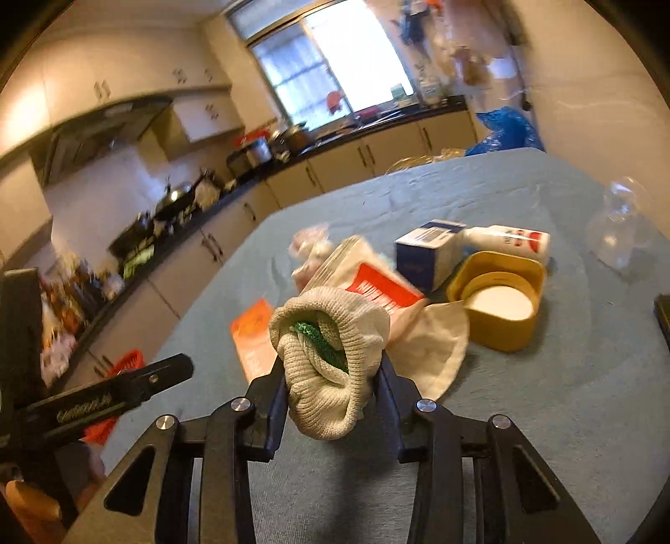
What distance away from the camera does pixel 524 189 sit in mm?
265

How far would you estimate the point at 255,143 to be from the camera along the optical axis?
1561 mm

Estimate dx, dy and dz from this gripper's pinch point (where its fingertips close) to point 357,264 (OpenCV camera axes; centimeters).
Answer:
(1.9, -5.4, 5.6)

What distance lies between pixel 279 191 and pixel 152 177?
3.148 ft

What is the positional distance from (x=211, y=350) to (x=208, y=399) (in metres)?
0.076

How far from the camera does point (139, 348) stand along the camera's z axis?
75.7cm

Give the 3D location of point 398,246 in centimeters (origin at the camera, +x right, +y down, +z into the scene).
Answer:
(5.1, -3.1, 18.3)

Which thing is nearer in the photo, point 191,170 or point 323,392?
point 323,392

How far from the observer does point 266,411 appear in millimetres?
74

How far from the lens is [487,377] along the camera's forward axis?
0.420ft

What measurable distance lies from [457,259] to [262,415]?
201mm

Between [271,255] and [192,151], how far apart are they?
6.232 ft

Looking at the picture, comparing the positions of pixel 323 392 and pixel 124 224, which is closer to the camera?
pixel 323 392

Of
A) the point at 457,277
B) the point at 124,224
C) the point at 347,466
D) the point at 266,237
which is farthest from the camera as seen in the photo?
the point at 124,224

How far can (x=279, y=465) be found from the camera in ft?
0.446

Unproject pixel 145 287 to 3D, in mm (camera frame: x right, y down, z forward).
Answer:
(-731, -5, 828)

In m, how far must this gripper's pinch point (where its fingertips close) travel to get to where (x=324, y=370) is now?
0.029

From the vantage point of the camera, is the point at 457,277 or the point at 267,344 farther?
the point at 267,344

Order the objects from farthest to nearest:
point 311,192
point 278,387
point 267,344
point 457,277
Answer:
point 311,192 > point 267,344 > point 457,277 > point 278,387

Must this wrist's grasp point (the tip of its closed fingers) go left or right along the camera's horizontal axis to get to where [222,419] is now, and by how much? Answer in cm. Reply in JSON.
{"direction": "left", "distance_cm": 3.4}

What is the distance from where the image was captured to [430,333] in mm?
142

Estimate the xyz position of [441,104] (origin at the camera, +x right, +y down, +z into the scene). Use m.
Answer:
(0.748, -1.231, 1.267)

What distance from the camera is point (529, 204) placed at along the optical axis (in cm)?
23.7

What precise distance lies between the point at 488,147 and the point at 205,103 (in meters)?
1.991

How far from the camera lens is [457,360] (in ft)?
0.445

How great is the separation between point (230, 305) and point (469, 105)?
1.538 meters

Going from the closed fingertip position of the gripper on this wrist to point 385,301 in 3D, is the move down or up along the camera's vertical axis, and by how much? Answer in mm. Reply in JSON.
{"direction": "up", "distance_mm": 28}
